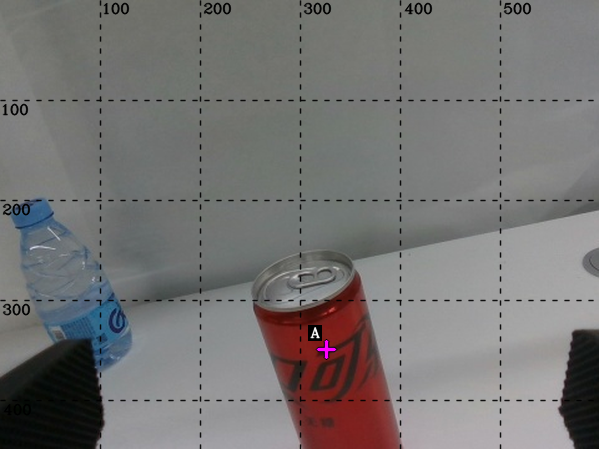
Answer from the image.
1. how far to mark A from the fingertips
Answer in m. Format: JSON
{"estimate_m": 0.144}
